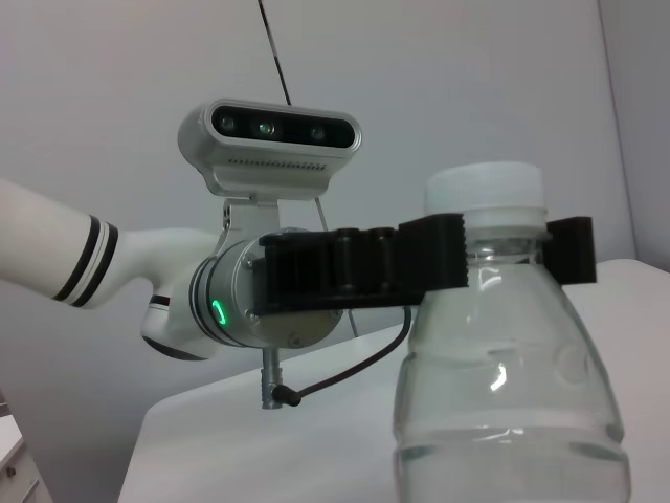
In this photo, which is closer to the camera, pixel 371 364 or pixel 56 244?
pixel 56 244

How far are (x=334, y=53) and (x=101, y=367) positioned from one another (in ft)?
1.427

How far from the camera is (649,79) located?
26.19 inches

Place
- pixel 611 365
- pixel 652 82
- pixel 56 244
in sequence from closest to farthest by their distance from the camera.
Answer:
1. pixel 56 244
2. pixel 611 365
3. pixel 652 82

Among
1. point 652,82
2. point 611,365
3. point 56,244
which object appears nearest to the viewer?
point 56,244

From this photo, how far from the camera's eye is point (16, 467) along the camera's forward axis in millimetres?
1174

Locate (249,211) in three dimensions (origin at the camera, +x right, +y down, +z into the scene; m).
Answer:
(-0.049, -0.022, 0.337)

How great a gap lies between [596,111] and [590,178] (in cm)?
7.9

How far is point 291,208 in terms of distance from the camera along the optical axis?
28.57 inches

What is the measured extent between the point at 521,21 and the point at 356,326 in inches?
15.61

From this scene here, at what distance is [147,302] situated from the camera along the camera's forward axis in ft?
2.348

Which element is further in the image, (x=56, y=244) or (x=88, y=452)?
(x=88, y=452)

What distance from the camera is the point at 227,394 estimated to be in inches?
27.80

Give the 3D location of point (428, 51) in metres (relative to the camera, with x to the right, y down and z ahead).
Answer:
(0.095, -0.221, 0.699)

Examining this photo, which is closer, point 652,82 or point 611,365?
point 611,365

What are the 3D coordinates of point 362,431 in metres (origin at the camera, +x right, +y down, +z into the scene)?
(0.018, 0.158, 0.563)

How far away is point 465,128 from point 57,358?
52.8cm

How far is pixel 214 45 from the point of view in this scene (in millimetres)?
662

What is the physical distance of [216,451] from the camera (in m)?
0.595

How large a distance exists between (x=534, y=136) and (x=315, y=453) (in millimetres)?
442

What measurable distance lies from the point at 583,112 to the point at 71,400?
26.62 inches

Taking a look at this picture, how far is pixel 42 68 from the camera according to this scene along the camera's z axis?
2.100 feet

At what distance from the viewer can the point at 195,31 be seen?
65.6 cm
